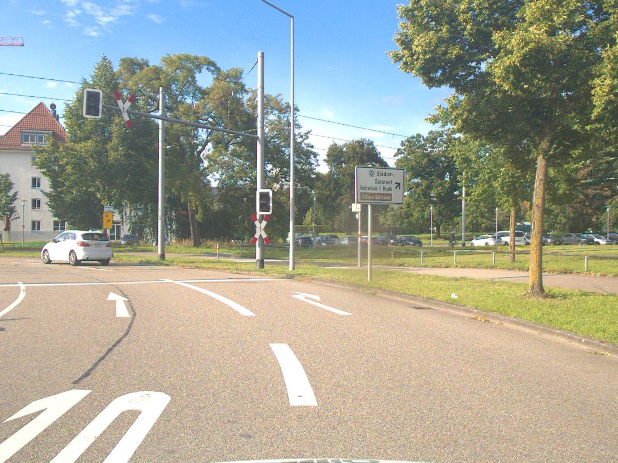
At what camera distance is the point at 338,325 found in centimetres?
1045

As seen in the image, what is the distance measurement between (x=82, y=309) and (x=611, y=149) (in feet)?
37.2

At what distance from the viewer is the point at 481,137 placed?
16525mm

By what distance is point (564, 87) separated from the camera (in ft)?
52.1

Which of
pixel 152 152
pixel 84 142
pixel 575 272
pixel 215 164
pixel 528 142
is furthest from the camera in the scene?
pixel 215 164

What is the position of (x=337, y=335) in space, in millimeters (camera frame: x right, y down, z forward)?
(432, 1482, 9383)

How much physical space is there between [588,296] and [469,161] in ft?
48.1

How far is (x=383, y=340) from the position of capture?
9.08 meters

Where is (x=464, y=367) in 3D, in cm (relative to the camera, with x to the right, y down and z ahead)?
(178, 150, 721)

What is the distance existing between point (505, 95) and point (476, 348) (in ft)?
28.5

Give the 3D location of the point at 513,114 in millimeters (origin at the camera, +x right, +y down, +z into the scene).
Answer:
(5161, -2834, 15854)

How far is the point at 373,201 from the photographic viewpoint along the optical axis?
1931 cm

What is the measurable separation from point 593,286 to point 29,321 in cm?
1436

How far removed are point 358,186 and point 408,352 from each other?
1124 cm

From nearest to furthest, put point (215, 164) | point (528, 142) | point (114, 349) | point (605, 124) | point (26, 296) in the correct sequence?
point (114, 349) → point (605, 124) → point (26, 296) → point (528, 142) → point (215, 164)

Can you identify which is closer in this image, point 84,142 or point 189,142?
point 84,142

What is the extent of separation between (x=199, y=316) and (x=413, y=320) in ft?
12.6

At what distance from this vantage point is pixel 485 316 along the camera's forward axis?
11.8 metres

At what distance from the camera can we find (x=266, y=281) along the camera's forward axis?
20.0m

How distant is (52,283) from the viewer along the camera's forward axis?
1829 cm

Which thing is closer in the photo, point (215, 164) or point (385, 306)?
point (385, 306)

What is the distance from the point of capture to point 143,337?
887 centimetres
